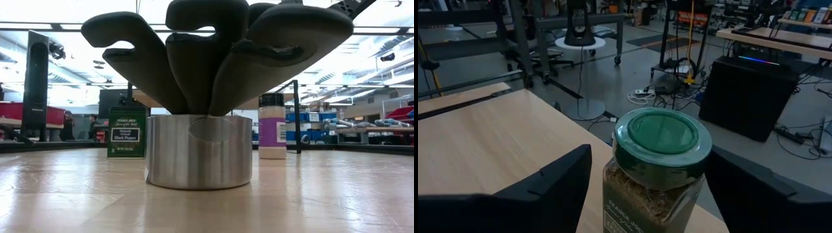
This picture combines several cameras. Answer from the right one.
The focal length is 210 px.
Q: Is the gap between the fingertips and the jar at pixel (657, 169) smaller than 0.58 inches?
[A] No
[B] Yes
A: A
